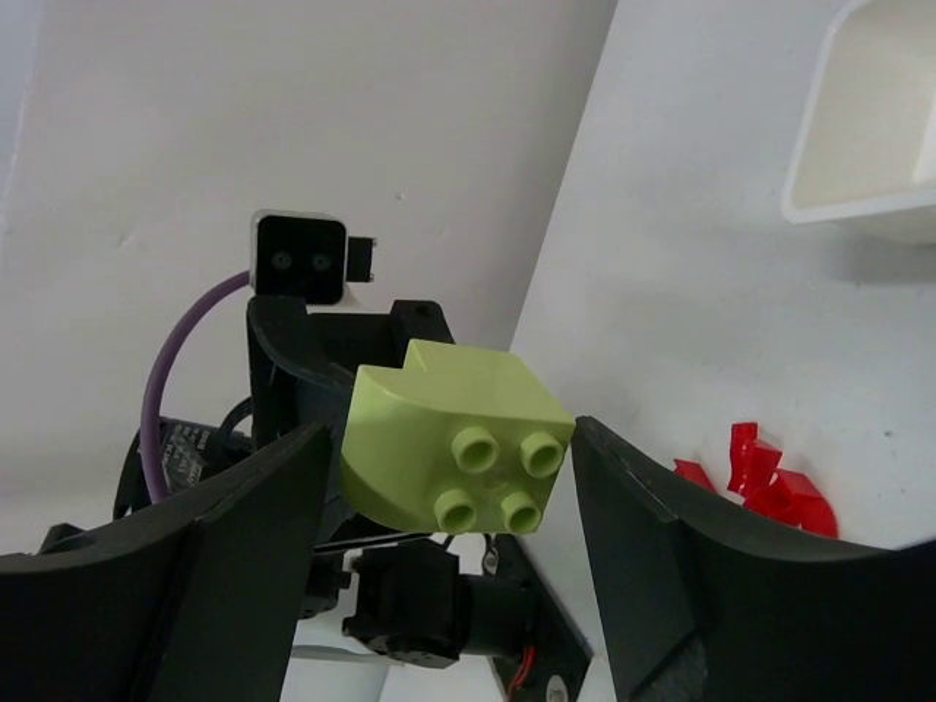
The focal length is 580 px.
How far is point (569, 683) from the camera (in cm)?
40.6
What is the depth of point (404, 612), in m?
0.415
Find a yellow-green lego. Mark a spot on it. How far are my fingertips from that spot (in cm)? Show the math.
Where the fingertips would meet: at (450, 430), depth: about 14.9 cm
Yellow-green lego: at (457, 438), depth: about 11.7 cm
Forward = object depth - fingertip depth = 11.7 - 14.9 = -3.2 cm
Right of the fingertips: about 0.2 cm
Down from the fingertips: about -0.3 cm
Straight-line distance = sqrt(forward^2 + right^2 + down^2) = sqrt((-3.2)^2 + 0.2^2 + (-0.3)^2) = 3.2 cm
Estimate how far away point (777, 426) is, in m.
0.300
